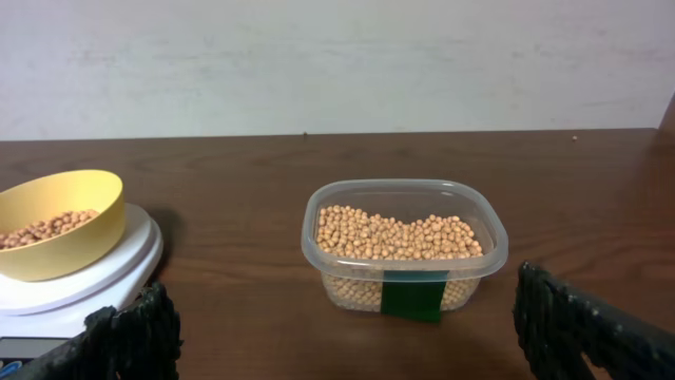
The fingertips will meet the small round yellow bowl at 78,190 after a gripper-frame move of 10 inches left, 3 inches down and 9 inches forward.
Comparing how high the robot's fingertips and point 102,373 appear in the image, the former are higher.
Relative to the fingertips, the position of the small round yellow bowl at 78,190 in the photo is higher.
